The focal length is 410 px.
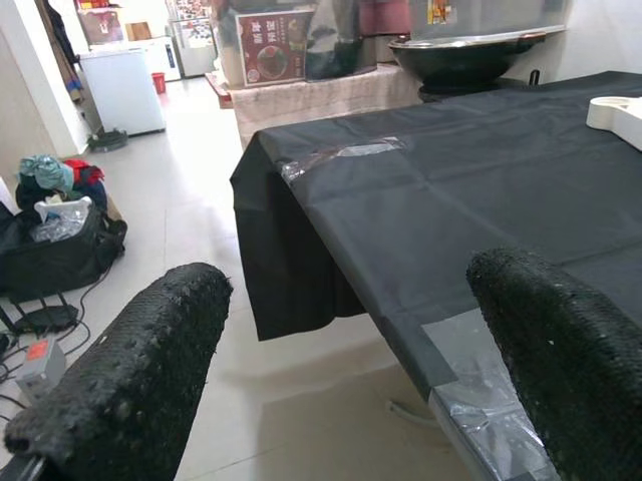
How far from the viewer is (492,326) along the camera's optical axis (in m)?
0.094

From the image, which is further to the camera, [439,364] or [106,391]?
[439,364]

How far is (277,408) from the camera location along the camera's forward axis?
0.989 m

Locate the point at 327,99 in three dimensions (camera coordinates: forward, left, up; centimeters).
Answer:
(122.1, -1.2, 41.6)

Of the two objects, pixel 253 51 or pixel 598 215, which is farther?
pixel 253 51

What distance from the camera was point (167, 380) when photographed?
0.225 feet

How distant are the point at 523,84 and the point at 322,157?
743 millimetres

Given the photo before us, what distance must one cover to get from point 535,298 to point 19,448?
0.083 metres

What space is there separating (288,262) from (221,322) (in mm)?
765

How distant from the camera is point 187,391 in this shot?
0.251 ft

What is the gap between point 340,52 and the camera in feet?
3.972

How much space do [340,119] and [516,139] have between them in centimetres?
31.5

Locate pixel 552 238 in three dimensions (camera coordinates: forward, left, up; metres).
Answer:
(0.354, -0.200, -0.001)

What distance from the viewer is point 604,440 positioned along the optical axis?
0.204 feet

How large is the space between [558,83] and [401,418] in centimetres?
81.6

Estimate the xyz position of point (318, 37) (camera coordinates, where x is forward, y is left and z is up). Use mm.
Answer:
(1172, 14, 579)

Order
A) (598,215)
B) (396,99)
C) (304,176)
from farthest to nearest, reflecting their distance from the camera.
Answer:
(396,99) → (304,176) → (598,215)

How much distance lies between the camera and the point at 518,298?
81 millimetres

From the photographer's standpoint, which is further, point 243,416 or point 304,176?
point 243,416

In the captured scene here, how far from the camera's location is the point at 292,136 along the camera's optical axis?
697 millimetres

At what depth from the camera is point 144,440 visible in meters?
0.063

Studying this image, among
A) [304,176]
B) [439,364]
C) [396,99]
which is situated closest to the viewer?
[439,364]

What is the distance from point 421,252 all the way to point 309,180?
0.206 m
